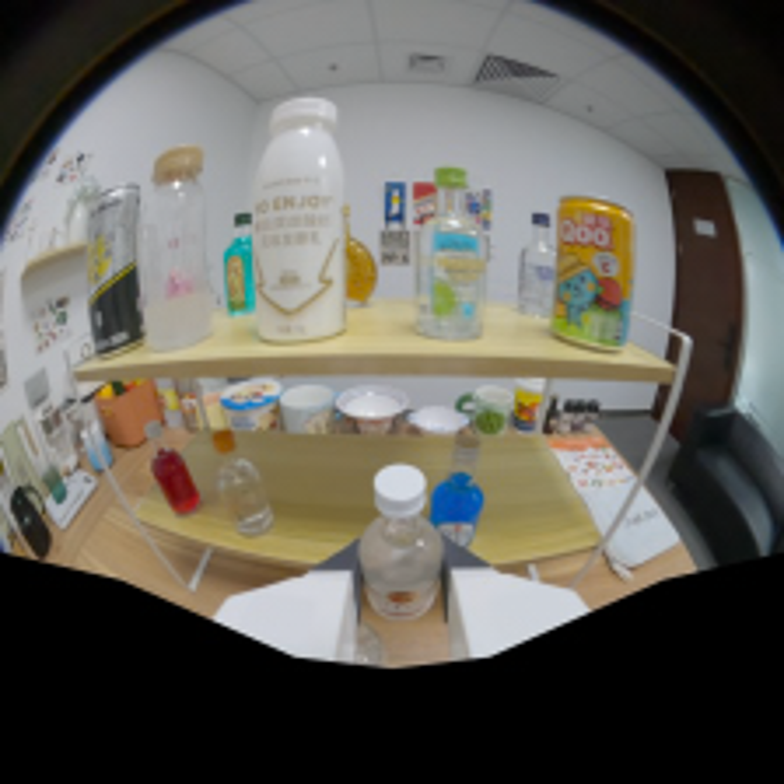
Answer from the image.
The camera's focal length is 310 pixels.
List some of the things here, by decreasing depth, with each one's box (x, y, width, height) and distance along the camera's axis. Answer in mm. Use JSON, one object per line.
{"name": "white bowl", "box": [410, 406, 59, 28], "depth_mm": 680}
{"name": "white bowl", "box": [336, 385, 74, 49], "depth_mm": 667}
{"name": "white cup", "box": [458, 385, 56, 49], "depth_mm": 629}
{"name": "white cup", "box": [280, 385, 56, 49], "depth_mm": 595}
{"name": "glass bottle with tan lid", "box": [343, 206, 35, 98], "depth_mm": 246}
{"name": "blue bottle", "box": [224, 214, 32, 101], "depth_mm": 238}
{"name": "red bottle", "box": [144, 420, 56, 94], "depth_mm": 216}
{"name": "clear bottle with orange cap", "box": [214, 430, 59, 106], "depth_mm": 208}
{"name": "blue bottle", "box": [430, 430, 53, 116], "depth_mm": 203}
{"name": "clear bottle with orange cap", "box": [140, 147, 74, 203], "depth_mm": 146}
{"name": "clear bottle with green cap", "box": [416, 168, 70, 172], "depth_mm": 138}
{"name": "glass bottle with tan lid", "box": [252, 98, 94, 245], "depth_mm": 132}
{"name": "yellow drink can", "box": [550, 196, 84, 154], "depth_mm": 124}

